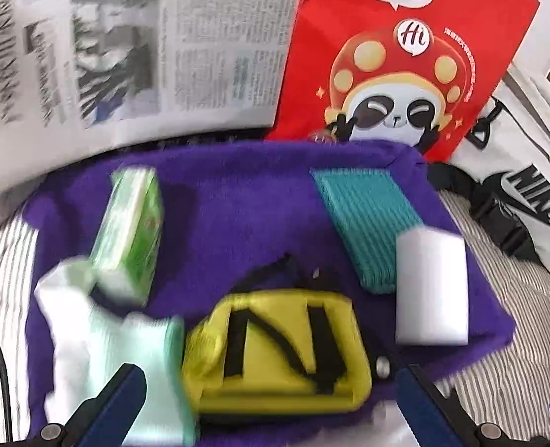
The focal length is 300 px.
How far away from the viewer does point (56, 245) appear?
167mm

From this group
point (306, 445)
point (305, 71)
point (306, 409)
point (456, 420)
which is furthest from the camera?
point (305, 71)

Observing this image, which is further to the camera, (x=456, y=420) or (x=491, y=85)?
(x=491, y=85)

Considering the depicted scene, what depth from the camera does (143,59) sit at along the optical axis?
0.176 metres

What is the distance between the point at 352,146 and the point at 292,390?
0.219 m

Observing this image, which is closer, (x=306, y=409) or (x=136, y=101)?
(x=306, y=409)

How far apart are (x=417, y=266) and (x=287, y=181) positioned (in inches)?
5.10

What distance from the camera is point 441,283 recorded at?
0.183 metres

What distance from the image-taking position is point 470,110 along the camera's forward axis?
268mm

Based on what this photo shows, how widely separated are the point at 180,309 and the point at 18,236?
0.173m

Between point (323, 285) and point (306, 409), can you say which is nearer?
point (306, 409)

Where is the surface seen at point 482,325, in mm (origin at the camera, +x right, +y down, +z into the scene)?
(167, 73, 190)

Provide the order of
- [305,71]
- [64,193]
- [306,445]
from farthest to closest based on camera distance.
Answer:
[305,71] > [64,193] > [306,445]

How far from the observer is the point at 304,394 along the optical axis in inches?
4.95

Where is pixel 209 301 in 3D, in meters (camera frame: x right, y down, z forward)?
(-0.043, 0.050, 0.189)

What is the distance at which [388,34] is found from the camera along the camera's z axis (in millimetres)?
201

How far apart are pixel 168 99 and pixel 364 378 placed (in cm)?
22.3

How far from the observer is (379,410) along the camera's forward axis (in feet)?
0.432

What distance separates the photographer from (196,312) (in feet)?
0.599

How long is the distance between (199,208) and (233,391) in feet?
0.481

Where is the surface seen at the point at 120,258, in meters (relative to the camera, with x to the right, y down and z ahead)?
(-0.078, 0.015, 0.140)

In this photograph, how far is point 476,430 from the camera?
5.4 centimetres

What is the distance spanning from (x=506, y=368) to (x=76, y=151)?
409 mm
